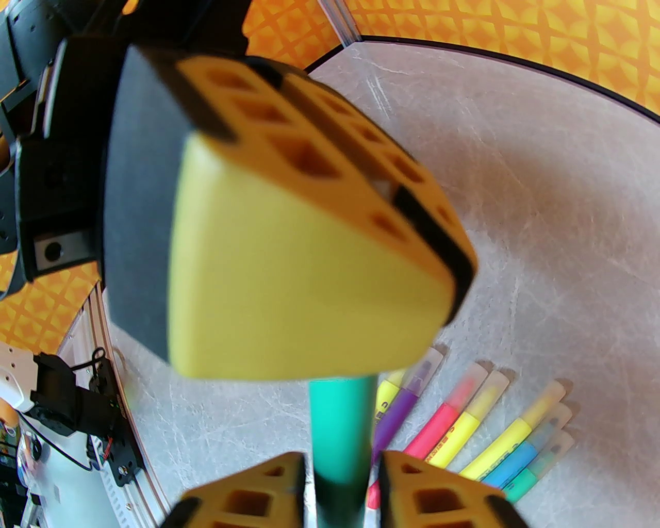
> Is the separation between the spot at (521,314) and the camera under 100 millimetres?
no
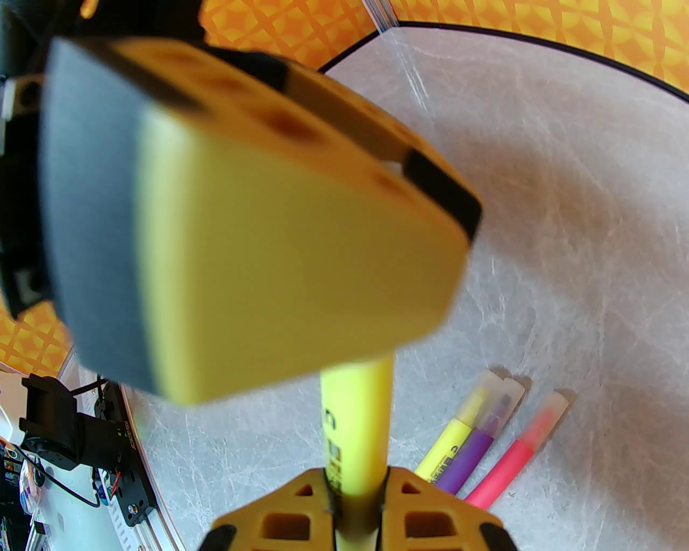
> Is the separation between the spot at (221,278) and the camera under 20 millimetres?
no
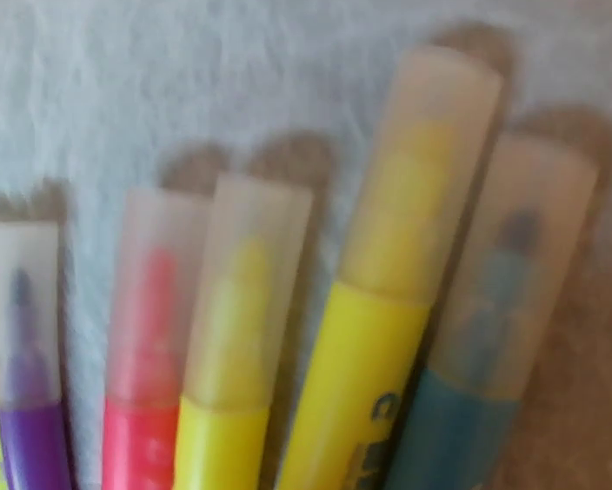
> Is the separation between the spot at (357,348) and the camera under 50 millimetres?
no
